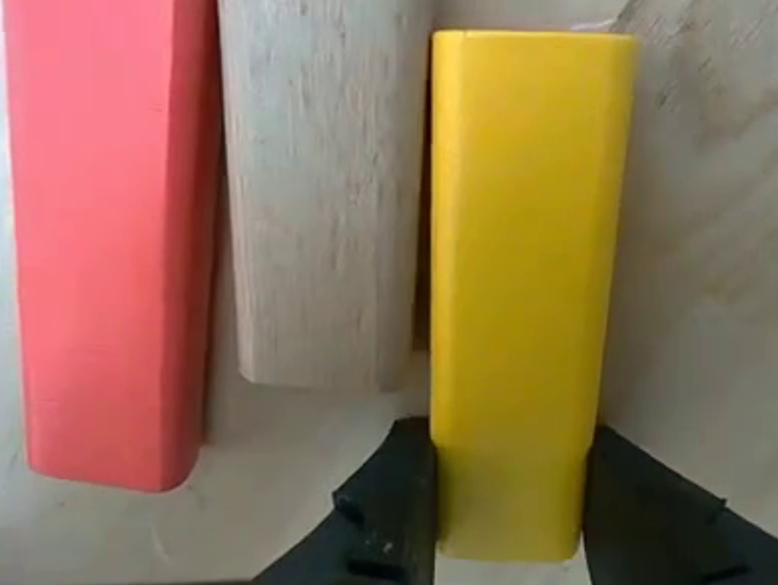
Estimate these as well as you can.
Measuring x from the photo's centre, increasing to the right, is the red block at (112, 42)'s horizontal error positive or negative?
negative

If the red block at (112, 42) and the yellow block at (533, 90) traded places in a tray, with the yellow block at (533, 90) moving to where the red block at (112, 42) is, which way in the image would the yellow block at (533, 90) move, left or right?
left

